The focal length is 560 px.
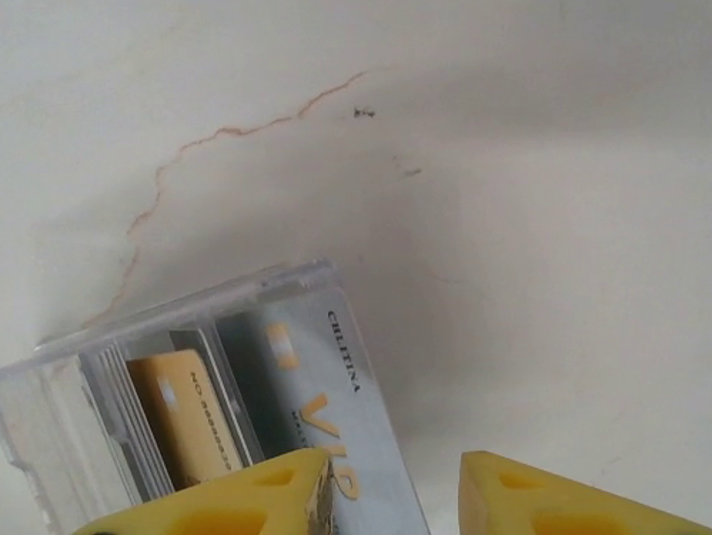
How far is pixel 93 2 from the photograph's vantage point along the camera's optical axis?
18.1cm

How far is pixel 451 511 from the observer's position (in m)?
0.183

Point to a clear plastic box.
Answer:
(77, 390)

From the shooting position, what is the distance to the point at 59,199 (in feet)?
0.614

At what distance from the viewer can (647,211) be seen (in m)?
0.169

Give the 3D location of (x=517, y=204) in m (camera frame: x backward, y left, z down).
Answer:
(-0.172, -0.050, -0.020)

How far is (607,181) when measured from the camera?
16.9 centimetres

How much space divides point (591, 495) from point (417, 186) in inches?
4.64

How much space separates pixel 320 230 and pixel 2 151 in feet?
0.351

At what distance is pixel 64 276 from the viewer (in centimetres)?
18.9

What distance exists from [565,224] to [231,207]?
10.5cm

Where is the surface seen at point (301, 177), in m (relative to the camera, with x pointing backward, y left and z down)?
(-0.178, 0.017, -0.028)

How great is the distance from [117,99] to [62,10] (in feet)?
0.107

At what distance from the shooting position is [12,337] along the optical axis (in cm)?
19.3

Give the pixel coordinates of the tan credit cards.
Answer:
(191, 411)

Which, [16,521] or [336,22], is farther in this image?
[16,521]

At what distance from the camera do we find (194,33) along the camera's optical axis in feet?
0.585

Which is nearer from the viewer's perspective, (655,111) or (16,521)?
(655,111)

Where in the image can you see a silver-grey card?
(327, 418)
